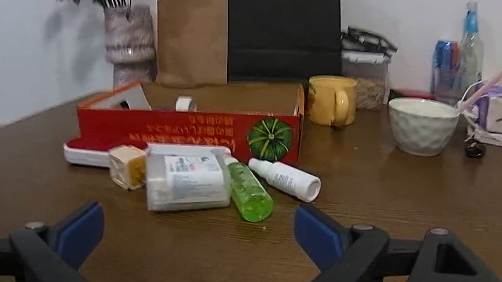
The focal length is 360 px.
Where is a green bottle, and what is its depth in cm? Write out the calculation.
Pixel: (253, 202)
Edges: (231, 196), (257, 180)
Span in pixels = √((257 − 231)² + (196 − 180)²) = 31 px
Physical span ≈ 3.0 cm
Distance = focal length × physical span / span in pixels = 360 × 3.0 / 31 = 34.8 cm
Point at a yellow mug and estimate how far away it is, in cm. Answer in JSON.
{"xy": [330, 93], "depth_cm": 60.8}
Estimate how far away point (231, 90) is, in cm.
68.1
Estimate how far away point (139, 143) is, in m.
0.491
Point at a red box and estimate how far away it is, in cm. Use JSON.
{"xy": [253, 118], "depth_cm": 44.9}
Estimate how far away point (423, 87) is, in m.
0.753
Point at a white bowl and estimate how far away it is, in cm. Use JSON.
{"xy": [422, 125], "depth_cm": 43.3}
